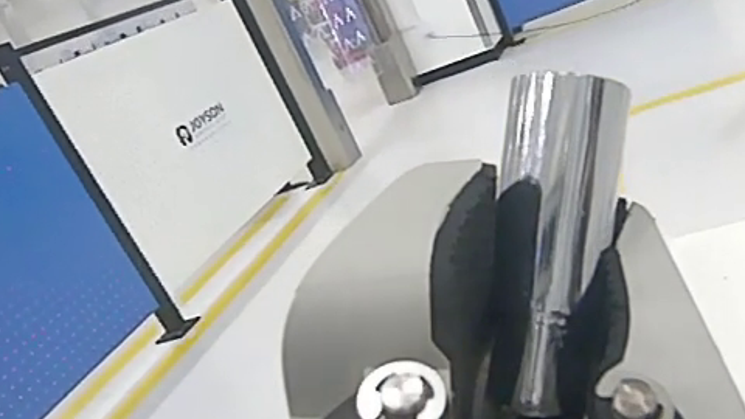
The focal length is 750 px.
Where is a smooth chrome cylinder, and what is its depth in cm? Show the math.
Position in the image: (565, 123)
Endpoints: (529, 415), (572, 75)
Size in the image = √((572 − 529)² + (415 − 75)²) = 343 px
Real size ≈ 5.1 cm
Depth = focal length × real size ÷ size in the image = 750 × 5.1 ÷ 343 = 11.2 cm
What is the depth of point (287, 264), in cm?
313.4
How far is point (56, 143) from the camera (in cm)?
255.5
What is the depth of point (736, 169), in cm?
224.2
